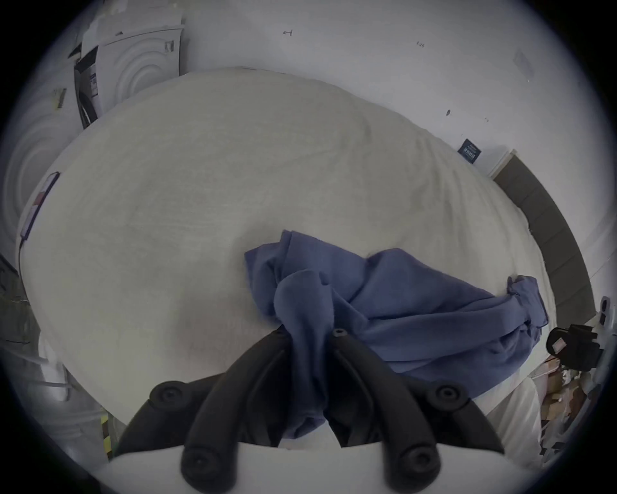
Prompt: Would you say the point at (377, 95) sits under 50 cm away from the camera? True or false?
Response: False

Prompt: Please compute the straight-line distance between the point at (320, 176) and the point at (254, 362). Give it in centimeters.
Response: 18.7 cm

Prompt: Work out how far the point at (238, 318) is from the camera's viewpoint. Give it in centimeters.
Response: 10.8 cm

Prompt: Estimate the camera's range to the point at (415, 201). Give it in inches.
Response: 8.9 in

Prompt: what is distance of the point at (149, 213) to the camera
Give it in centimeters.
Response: 12.5 cm

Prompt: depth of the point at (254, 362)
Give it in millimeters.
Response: 64 mm

